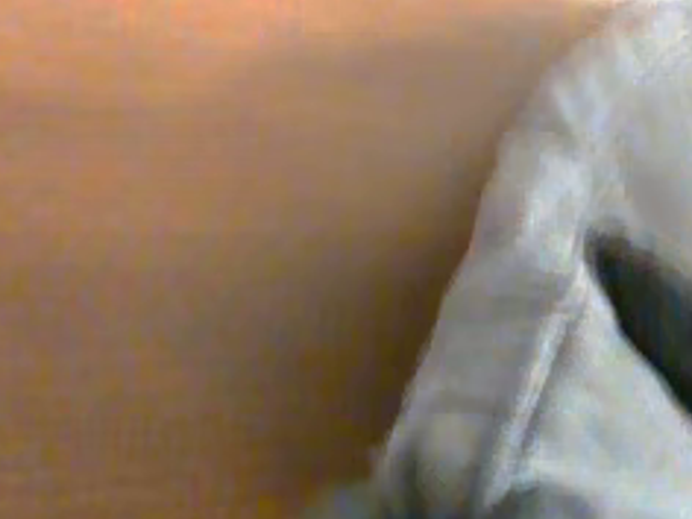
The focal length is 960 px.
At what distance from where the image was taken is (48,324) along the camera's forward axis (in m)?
0.217

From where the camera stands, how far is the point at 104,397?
215 mm

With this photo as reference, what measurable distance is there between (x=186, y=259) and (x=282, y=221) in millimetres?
29

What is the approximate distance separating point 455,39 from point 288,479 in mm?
159

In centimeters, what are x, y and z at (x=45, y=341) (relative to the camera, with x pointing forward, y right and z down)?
(21.5, -6.4, 1.7)

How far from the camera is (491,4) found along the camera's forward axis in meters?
0.327

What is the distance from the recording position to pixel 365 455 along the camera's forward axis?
0.235 metres

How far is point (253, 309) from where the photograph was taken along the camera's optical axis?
0.784 feet

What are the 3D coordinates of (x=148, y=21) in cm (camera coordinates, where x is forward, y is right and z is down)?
(26.1, -5.3, -6.5)

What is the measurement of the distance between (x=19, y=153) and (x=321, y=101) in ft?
0.278

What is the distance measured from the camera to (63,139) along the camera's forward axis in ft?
0.774

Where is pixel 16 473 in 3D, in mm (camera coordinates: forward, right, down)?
(202, -66, 43)

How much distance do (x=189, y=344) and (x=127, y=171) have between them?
46 mm

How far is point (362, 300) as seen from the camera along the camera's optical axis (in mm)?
254

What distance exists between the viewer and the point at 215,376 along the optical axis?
0.228 metres

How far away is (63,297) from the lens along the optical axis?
221 mm
